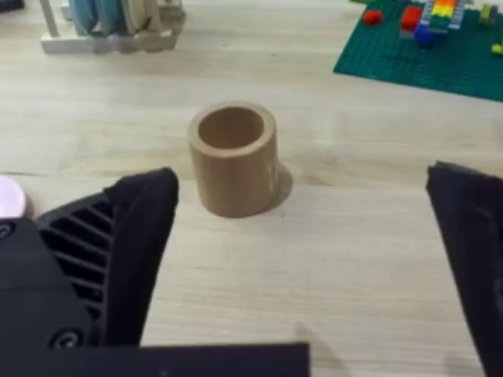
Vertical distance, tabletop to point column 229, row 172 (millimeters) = 44
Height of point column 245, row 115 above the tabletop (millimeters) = 53
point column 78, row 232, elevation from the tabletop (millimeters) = 193
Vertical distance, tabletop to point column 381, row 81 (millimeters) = 0
